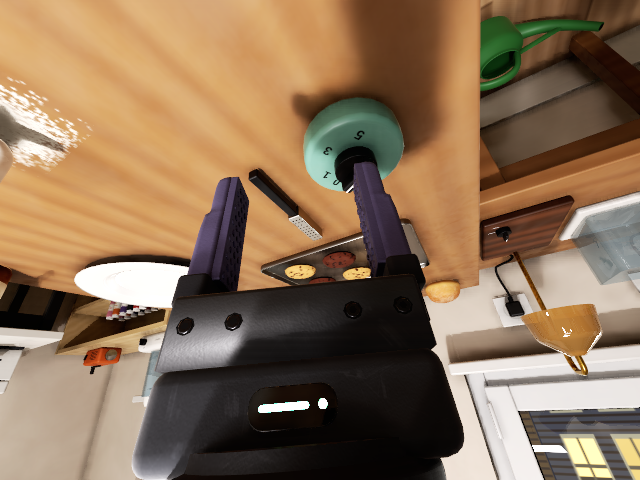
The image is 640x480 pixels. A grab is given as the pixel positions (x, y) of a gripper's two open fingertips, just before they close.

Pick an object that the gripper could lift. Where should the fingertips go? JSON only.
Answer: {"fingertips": [[278, 211], [304, 201]]}

